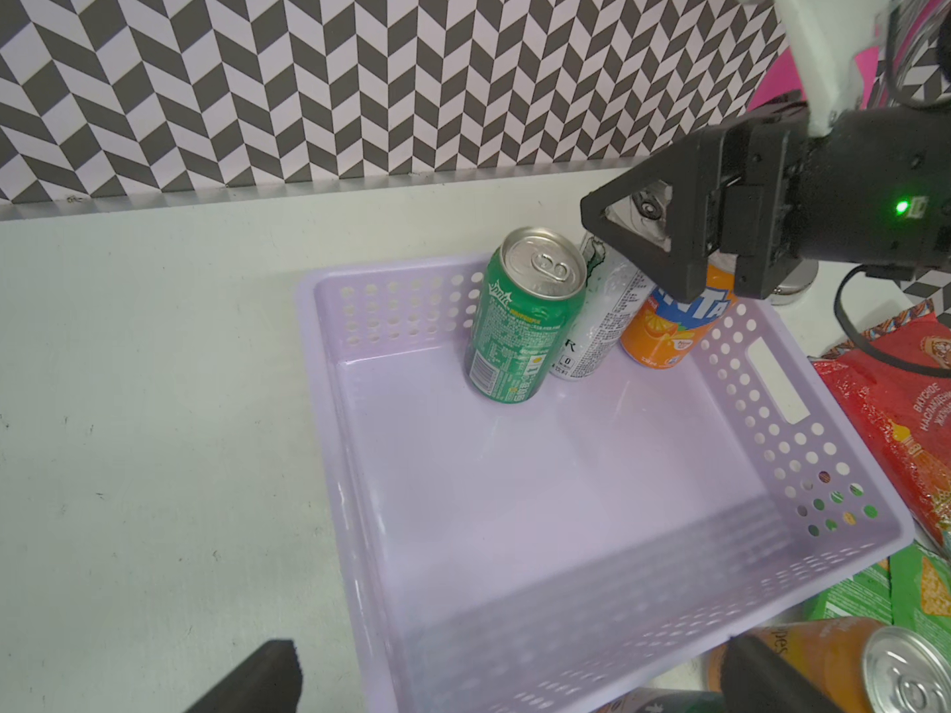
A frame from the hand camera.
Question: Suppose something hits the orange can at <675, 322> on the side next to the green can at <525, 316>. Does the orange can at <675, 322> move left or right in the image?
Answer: right

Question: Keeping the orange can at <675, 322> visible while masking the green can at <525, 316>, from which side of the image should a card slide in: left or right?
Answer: left

